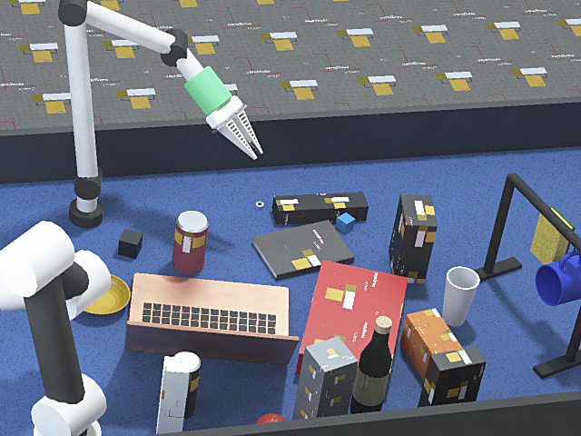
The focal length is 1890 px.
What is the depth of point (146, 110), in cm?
541.1
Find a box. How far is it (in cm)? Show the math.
Location: (172, 394)
Opposite edges: (161, 394), (185, 397)
Size in the image = √((185 - 161)² + (397 - 394)²) = 24 px
Actual size ≈ 4.4 cm
Distance from the camera = focal length · actual size / size in the image = 1890 · 4.4 / 24 = 346.5 cm
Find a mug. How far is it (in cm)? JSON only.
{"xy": [560, 280], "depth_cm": 364.8}
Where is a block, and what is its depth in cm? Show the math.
Location: (130, 243)
Opposite edges: (127, 256), (133, 231)
Size in the image = √((133 - 127)² + (256 - 231)²) = 26 px
Actual size ≈ 5.4 cm
Distance from the camera = focal length · actual size / size in the image = 1890 · 5.4 / 26 = 392.5 cm
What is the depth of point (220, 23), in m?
5.788
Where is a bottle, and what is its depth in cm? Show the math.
Location: (373, 371)
Opposite edges: (358, 363), (389, 369)
Size in the image = √((389 - 358)² + (369 - 363)²) = 32 px
Actual size ≈ 5.9 cm
Distance from the camera = focal length · actual size / size in the image = 1890 · 5.9 / 32 = 348.5 cm
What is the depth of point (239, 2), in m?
5.887
